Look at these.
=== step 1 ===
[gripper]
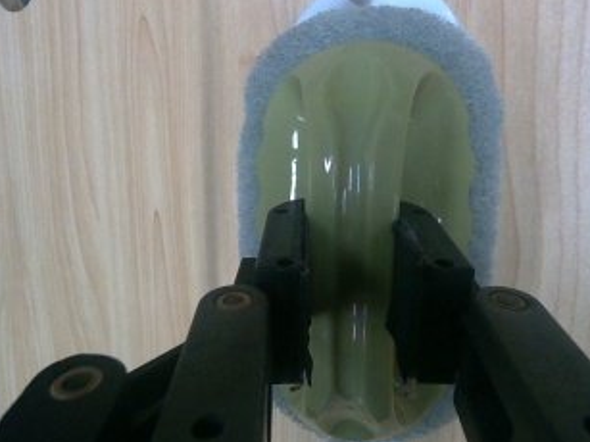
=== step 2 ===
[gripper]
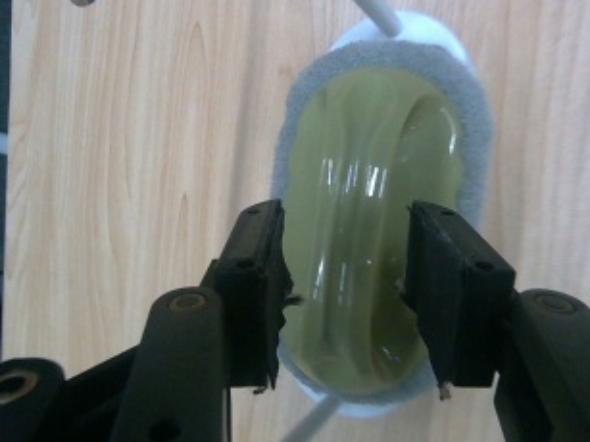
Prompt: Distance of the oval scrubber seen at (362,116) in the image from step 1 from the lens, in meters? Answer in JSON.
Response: {"estimate_m": 0.09}

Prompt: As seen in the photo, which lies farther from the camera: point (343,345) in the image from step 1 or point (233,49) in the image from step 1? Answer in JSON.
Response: {"estimate": "point (233,49) in the image from step 1"}

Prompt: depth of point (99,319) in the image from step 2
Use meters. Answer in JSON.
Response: {"estimate_m": 0.30}

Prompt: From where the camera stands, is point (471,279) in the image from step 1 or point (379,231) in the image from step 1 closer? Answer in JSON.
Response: {"estimate": "point (471,279) in the image from step 1"}

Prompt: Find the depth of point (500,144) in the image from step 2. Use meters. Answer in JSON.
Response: {"estimate_m": 0.17}

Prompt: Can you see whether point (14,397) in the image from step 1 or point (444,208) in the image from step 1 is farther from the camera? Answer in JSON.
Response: {"estimate": "point (14,397) in the image from step 1"}

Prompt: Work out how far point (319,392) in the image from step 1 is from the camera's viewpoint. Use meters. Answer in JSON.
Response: {"estimate_m": 0.10}

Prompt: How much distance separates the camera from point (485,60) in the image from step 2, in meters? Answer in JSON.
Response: {"estimate_m": 0.17}

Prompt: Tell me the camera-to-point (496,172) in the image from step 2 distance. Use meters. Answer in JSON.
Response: {"estimate_m": 0.17}

